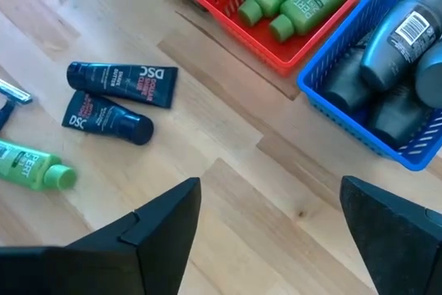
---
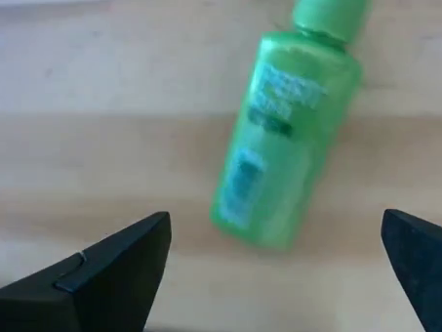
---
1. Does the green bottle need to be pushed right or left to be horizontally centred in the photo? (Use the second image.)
Left.
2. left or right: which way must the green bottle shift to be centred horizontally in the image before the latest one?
Right.
